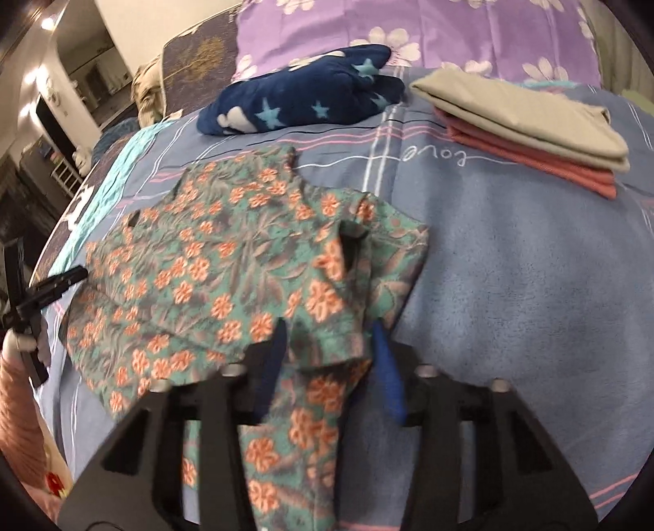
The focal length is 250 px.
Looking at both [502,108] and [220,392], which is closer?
[220,392]

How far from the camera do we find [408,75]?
39.7 centimetres

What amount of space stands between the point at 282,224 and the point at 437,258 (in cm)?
11.9

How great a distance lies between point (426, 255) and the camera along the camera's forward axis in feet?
0.49

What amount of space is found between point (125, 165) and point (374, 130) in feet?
2.43

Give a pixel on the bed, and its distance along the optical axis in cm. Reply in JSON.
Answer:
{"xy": [511, 266], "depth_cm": 12.6}

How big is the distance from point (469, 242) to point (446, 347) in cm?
7.0

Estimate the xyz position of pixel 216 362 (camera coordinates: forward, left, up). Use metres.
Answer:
(0.135, 0.068, -0.064)

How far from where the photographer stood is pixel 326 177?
8.72 inches

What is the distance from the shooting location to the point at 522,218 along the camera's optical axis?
5.45 inches

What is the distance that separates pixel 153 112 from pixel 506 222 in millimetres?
1497

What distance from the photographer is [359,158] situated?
0.22 m

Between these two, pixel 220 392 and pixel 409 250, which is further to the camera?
pixel 409 250

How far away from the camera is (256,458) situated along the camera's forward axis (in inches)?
3.62

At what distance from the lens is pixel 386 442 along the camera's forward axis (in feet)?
0.32

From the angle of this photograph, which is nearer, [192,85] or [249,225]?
[249,225]

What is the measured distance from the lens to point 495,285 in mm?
124

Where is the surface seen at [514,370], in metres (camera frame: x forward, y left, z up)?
(0.096, -0.098, -0.059)
